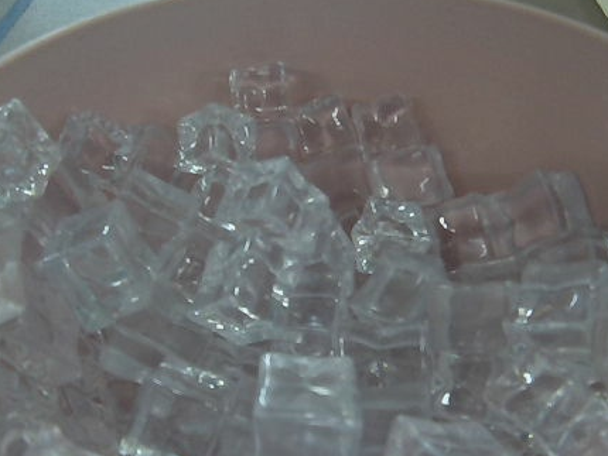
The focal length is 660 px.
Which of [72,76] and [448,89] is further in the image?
[448,89]

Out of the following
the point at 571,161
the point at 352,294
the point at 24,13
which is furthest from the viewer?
the point at 24,13

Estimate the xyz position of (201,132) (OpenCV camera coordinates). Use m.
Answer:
(-0.034, -0.031, 0.217)

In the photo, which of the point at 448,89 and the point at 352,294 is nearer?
the point at 352,294

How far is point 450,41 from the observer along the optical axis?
0.724ft

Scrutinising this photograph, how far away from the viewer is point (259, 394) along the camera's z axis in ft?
0.45

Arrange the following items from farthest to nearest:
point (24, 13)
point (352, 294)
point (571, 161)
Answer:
point (24, 13), point (571, 161), point (352, 294)

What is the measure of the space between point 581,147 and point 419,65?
59 millimetres

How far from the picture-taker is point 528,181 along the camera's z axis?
204mm

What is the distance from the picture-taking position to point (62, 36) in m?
0.20

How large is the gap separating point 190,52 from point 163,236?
6.5cm

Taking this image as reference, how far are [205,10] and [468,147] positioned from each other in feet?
0.33

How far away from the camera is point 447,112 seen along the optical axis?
0.23m

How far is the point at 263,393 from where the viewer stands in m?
0.14

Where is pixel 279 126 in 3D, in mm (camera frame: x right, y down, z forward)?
(-8, -34, 225)

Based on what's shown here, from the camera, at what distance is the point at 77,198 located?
0.642 ft

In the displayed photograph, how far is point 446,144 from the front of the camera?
23.0 centimetres

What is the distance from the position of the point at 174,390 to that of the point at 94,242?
44 mm

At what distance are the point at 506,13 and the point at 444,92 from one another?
31 mm

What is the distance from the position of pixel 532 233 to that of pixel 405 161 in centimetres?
4.6

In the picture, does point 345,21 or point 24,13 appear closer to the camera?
point 345,21

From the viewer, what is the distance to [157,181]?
20.0 centimetres

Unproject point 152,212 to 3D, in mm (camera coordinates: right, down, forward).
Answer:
(-46, -5, 198)
